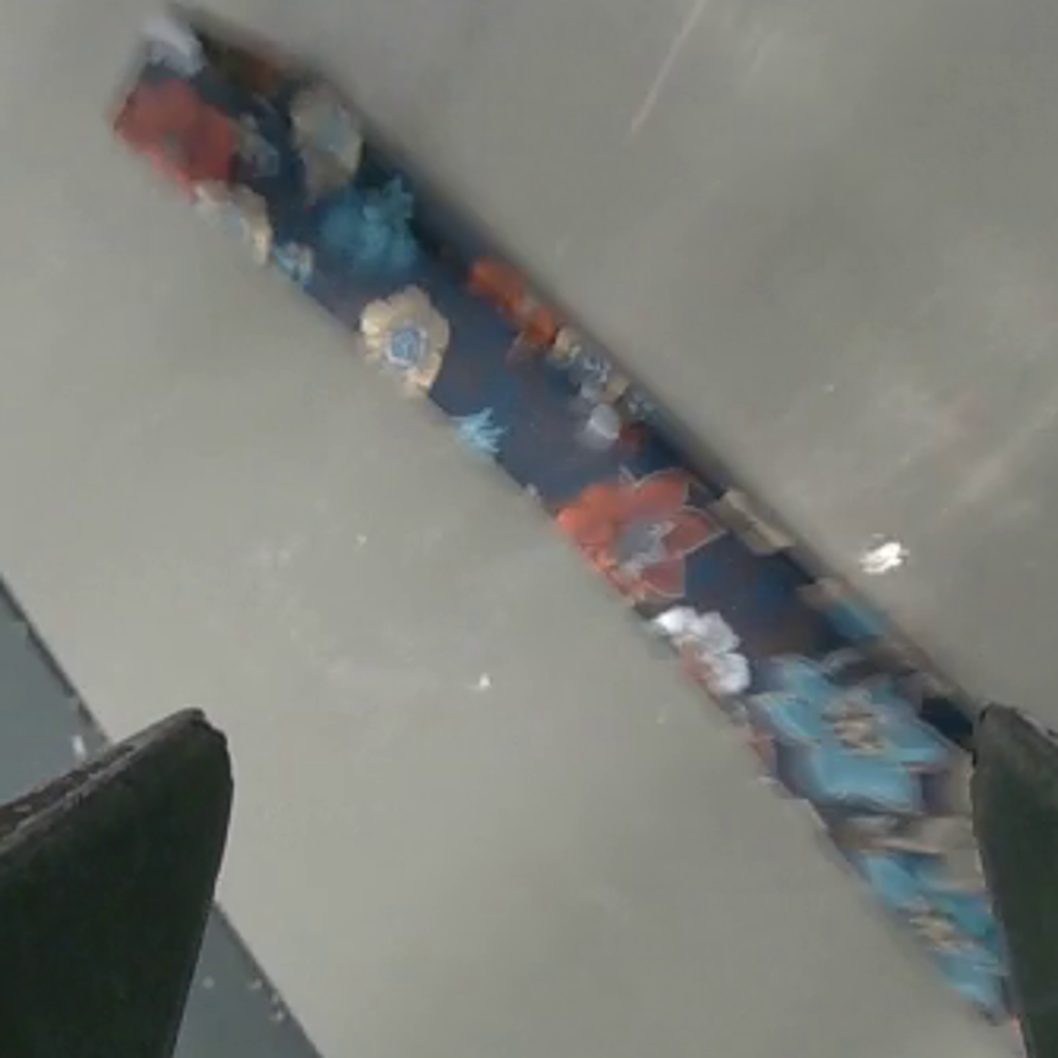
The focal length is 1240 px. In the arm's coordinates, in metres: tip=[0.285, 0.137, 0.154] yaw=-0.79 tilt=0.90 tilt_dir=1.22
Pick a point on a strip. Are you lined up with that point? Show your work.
Strip: at (844, 715)
Going straight down, the gripper lands at: (903, 617)
Offset right in the picture ≈ -0.011 m
Offset up in the picture ≈ -0.022 m
Picture right, in the arm's axes = (cos(yaw), sin(yaw)) = (cos(-0.79), sin(-0.79)) = (0.704, -0.710)
Picture up, in the arm's axes = (-sin(yaw), cos(yaw)) = (0.710, 0.704)
Move = offset right · picture right + offset up · picture up = -0.011 · (0.704, -0.710) + (-0.022) · (0.710, 0.704) = (-0.023, -0.008) m
New position = tip + move = (0.285, 0.137) + (-0.023, -0.008) = (0.262, 0.129) m
Length of the move = √((-0.023)² + (-0.008)²) = 0.024 m
Lined up (within 0.02 m)? 0.024 ≥ 0.02, so no
